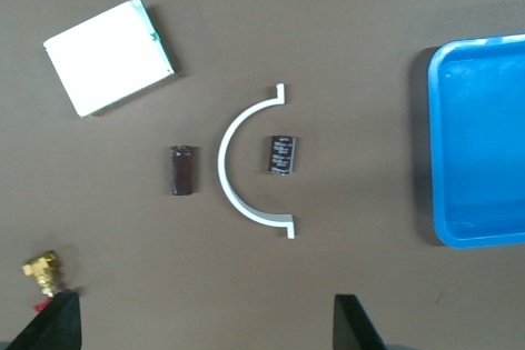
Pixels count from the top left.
- What's the horizontal offset of the metal plate at x=108, y=57 from the tool tip in this view?
Options: 5.6 inches to the right | 5.6 inches to the left
- 5.6 inches to the left
- Estimate how much forward motion is left before the fingertips draw level with the metal plate at x=108, y=57.
Options: 58.8 inches | 14.5 inches | 118.6 inches | 29.2 inches
- 14.5 inches
- What is the vertical displacement of the metal plate at x=108, y=57 from the gripper axis in the gripper frame?
Options: 5.8 inches down | 5.8 inches up
- 5.8 inches up
